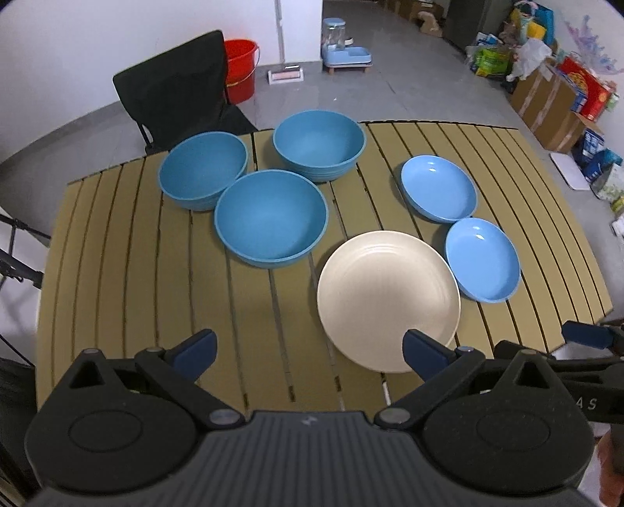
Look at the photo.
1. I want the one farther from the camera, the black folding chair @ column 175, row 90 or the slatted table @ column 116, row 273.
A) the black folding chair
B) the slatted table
A)
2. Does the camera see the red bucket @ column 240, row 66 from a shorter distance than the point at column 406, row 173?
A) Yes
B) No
B)
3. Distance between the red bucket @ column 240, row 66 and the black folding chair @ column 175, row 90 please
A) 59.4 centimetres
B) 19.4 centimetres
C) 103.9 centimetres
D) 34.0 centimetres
A)
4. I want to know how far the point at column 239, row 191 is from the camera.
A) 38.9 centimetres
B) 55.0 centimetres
A)
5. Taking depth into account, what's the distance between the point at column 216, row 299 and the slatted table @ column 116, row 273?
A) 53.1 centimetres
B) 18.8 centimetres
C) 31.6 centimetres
B)
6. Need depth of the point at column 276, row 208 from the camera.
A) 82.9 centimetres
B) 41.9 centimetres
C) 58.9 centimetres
B)
